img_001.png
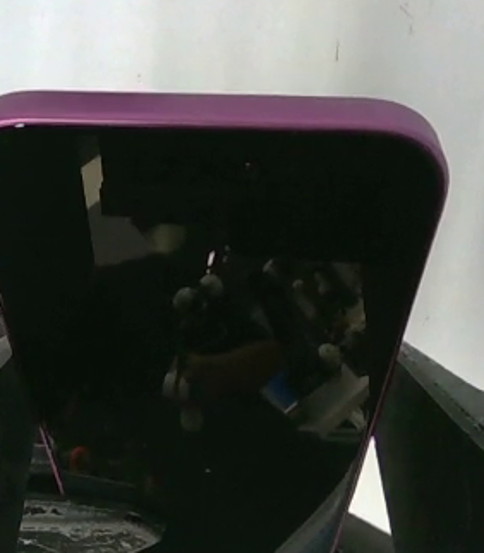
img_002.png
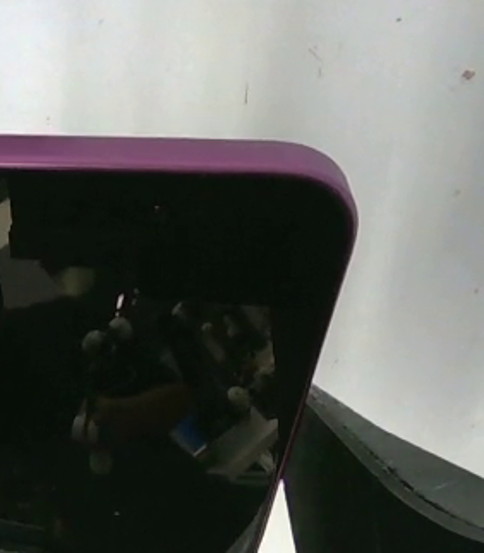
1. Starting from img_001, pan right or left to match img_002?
Right.
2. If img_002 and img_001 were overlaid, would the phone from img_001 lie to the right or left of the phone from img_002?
Right.
